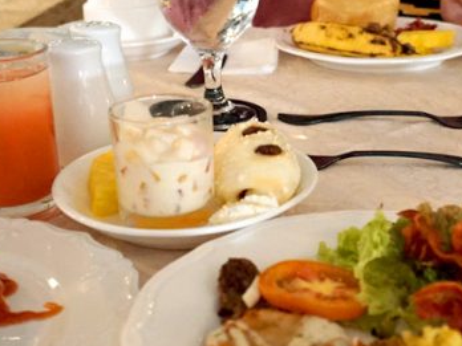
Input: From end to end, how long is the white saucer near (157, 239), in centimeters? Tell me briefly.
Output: Looks like 15.9 cm.
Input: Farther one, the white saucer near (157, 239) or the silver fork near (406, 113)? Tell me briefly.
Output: the silver fork
